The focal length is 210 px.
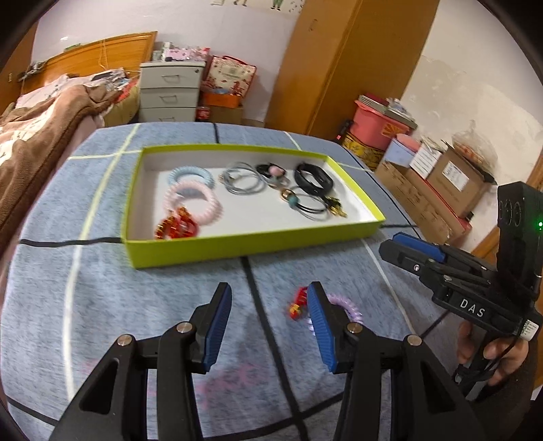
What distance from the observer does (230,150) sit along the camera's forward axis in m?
0.254

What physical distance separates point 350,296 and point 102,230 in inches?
9.58

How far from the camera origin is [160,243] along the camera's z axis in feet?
0.423

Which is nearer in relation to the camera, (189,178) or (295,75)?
(189,178)

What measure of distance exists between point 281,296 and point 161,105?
1343 millimetres

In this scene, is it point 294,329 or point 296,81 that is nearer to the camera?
point 294,329

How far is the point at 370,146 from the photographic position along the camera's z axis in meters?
0.974

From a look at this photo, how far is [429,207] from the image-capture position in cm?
55.6

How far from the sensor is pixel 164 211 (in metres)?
0.187

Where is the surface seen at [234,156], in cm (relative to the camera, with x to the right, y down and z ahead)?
(-4.5, -10.2, 26.1)

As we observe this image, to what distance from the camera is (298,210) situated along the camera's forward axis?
24.3 cm

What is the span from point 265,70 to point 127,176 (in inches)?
67.26

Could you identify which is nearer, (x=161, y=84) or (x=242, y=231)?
(x=242, y=231)

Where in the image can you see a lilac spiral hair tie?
(350,307)

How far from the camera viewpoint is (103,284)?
122 millimetres

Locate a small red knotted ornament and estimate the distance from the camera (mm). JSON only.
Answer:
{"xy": [297, 304], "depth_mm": 154}

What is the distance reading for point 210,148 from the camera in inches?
9.48

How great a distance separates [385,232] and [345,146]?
98.4cm

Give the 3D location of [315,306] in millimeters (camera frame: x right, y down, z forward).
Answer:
(24, 37, 100)
